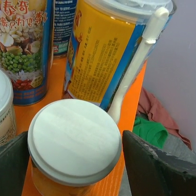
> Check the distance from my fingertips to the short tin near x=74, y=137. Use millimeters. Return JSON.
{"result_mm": 27}
